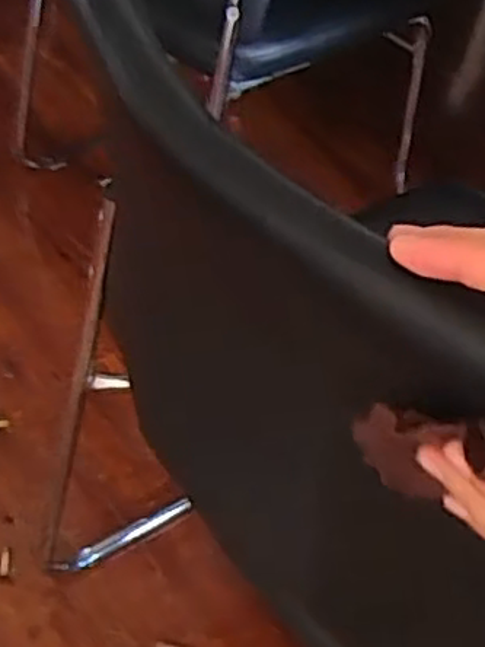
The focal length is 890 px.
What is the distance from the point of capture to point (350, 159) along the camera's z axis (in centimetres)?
156.5

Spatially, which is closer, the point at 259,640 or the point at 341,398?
the point at 341,398

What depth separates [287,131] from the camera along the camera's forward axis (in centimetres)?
155.4

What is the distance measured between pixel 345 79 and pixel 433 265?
1341 mm

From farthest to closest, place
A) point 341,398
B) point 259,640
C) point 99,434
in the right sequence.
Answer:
point 99,434
point 259,640
point 341,398

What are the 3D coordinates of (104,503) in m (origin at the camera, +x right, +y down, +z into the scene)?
(-0.170, 0.220, 1.083)

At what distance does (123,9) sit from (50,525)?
2.609 ft

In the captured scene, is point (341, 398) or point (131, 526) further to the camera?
point (131, 526)

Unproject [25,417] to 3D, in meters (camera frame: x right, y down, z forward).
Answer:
(-0.285, 0.123, 1.154)

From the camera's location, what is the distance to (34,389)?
1190 mm

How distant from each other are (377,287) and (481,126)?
1.676m

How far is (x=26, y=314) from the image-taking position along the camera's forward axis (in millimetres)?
1272

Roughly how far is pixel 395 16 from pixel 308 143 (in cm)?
46.0

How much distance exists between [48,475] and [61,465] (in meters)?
0.021

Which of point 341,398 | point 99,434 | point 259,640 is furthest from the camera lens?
point 99,434

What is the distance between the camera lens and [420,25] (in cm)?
118.7

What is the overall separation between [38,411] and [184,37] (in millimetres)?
512

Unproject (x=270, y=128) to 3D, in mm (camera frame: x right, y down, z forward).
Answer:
(48, -340, 1549)

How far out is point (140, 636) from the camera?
100.1 cm

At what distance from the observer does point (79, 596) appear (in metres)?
1.019

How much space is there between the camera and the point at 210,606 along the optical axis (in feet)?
3.382

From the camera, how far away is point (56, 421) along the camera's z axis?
115.4cm

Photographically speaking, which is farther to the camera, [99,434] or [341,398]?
[99,434]
